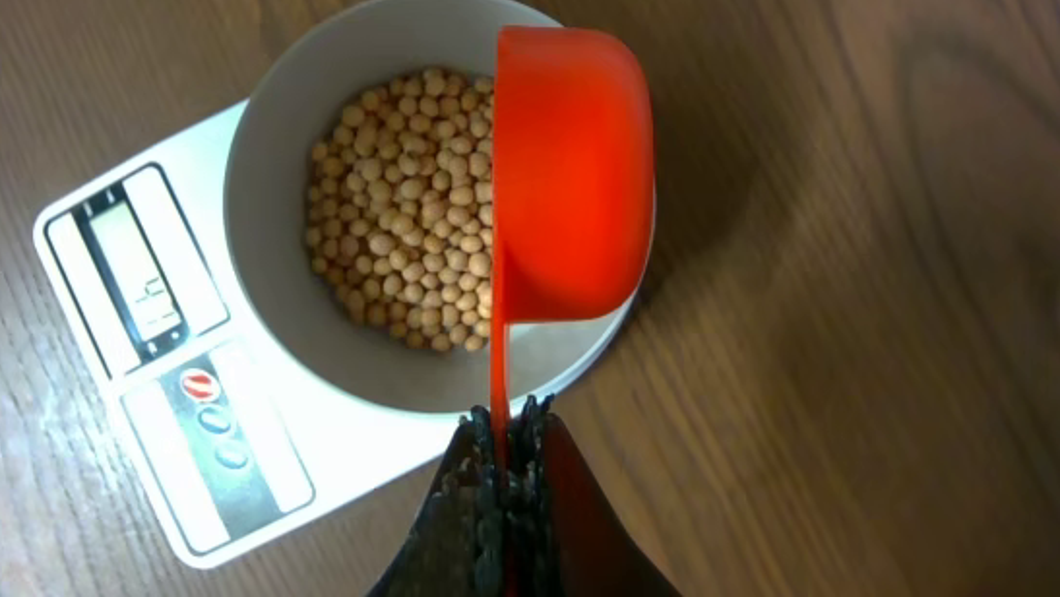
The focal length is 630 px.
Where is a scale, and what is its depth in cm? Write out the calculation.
Position in the image: (258, 448)
Edges: (143, 151), (330, 510)
Span in the image = √((330 − 143)² + (510 − 151)²) = 405 px
Real span ≈ 15.2 cm
Depth = focal length × real span / span in the image = 630 × 15.2 / 405 = 23.6 cm
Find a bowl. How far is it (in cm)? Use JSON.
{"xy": [417, 28], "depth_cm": 18.9}
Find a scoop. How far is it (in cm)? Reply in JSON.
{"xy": [572, 119], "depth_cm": 11.2}
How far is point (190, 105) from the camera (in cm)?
26.1
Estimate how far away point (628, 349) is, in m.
0.254
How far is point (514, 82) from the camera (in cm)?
11.3
